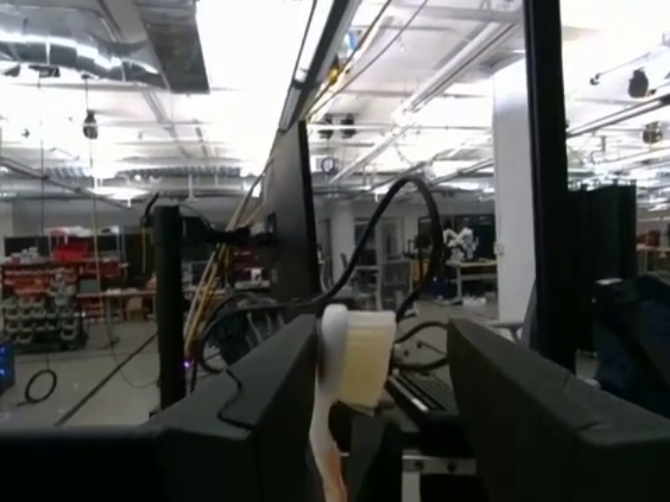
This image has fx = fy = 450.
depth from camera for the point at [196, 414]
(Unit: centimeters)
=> ~6.1 centimeters
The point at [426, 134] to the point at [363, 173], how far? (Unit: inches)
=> ~33.8 inches
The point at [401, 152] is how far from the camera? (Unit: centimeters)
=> ~531.3 centimeters
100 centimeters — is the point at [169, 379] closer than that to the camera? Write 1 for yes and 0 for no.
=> 1
